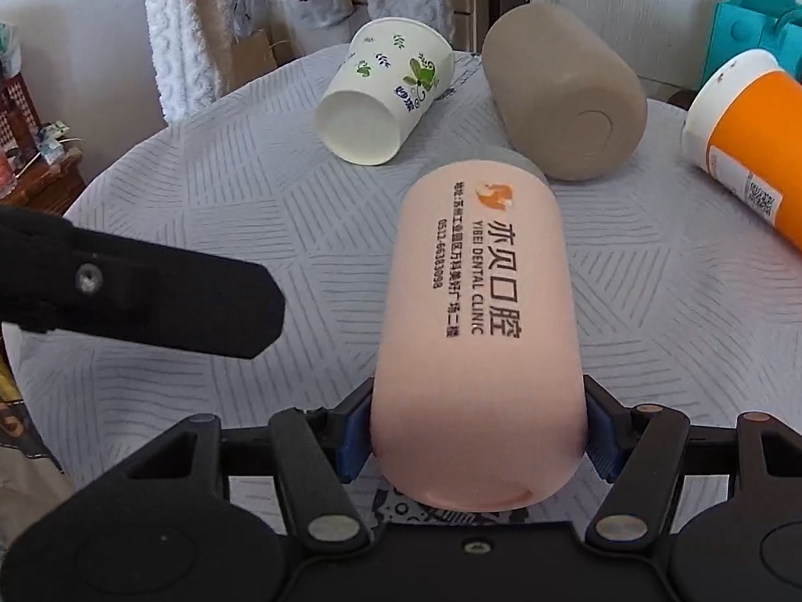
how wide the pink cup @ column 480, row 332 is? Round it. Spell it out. five centimetres
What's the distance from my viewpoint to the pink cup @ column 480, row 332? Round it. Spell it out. eleven centimetres
